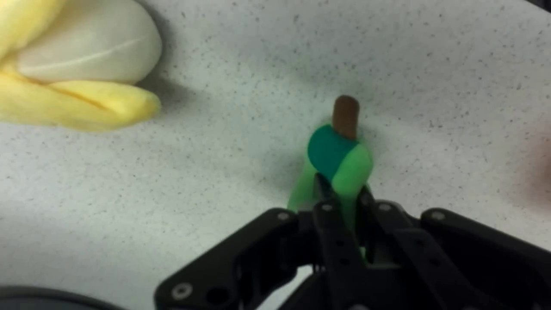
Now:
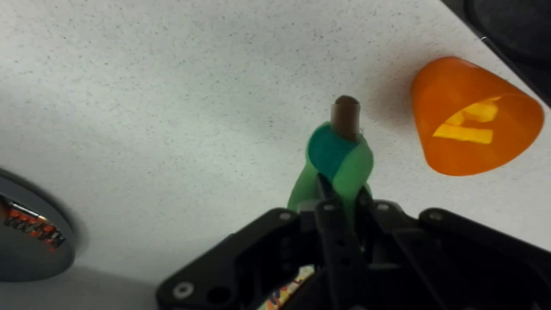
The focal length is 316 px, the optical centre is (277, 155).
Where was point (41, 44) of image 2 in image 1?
[112, 185]
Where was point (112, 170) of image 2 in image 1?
hidden
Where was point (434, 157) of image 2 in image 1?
out of view
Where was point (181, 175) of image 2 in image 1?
hidden
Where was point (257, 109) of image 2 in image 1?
hidden
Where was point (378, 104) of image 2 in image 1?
[528, 188]
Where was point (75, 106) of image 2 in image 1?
[153, 236]
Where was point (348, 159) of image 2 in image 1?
moved
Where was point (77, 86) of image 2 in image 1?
[152, 218]
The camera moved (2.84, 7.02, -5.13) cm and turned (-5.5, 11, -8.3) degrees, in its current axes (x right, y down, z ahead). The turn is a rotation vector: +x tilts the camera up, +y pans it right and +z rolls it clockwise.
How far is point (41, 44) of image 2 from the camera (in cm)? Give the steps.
Match in image 1: (112, 185)
Lens distortion: small
With the camera's turn undone = (112, 185) rotated by (5.5, -11, 8.3) degrees = (25, 124)
Disparity in y = 124 - 44 = 80 px
Pixels from centre = 124 - 155 = -31 px
Depth = (focal length * move down - pixels from centre * move ahead) / disparity = (316 * 7.02 - (-31) * (-5.13)) / 80 = (2218.32 - 159.03) / 80 = 2059.29 / 80 = 25.7 cm
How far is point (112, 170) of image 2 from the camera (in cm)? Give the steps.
Match in image 1: hidden, so can't triangulate
Estimated depth: about 35.6 cm
